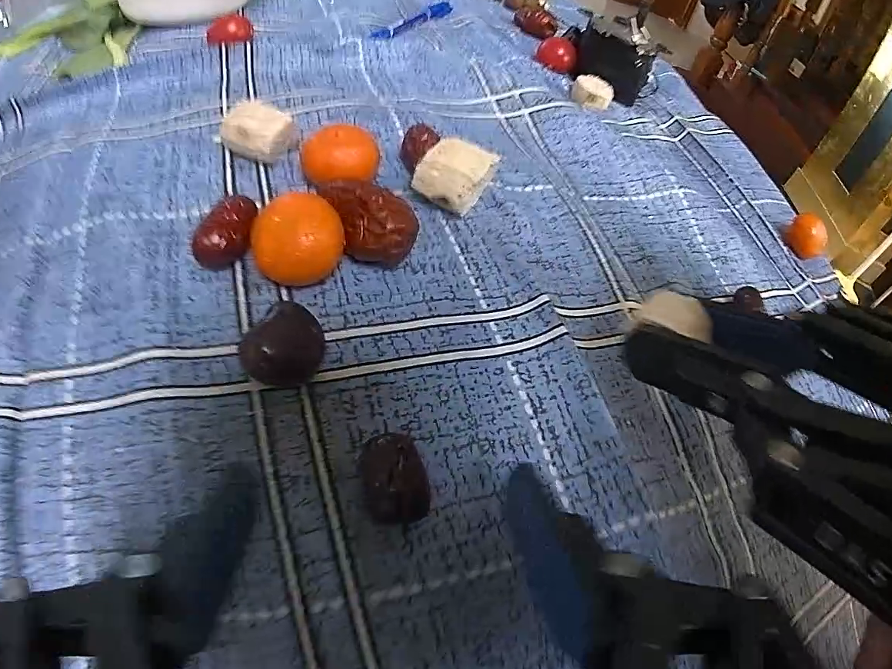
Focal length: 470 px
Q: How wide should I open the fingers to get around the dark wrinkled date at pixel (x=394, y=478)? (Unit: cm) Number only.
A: 1.9
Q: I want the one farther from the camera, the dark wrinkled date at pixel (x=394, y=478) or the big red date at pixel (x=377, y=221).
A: big red date
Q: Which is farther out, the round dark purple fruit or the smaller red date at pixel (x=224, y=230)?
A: smaller red date
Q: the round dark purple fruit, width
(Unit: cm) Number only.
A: 2.7
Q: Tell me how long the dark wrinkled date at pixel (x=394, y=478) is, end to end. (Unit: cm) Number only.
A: 2.7
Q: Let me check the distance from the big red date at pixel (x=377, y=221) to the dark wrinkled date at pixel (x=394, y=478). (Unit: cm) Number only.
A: 8.8
